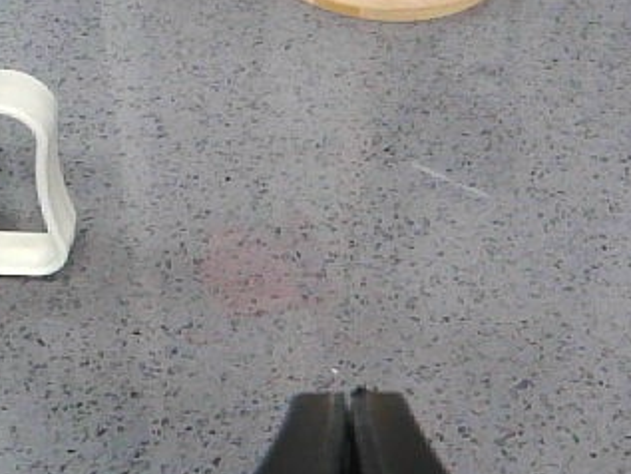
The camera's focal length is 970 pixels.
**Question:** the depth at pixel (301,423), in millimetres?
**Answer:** approx. 104 millimetres

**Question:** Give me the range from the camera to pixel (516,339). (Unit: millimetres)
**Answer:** approx. 334 millimetres

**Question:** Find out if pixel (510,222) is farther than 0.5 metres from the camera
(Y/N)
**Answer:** N

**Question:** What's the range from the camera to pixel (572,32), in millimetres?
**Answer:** approx. 455 millimetres

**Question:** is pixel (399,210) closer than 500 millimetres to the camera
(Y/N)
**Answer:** Y

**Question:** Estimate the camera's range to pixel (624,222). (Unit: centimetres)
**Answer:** approx. 37.4 centimetres

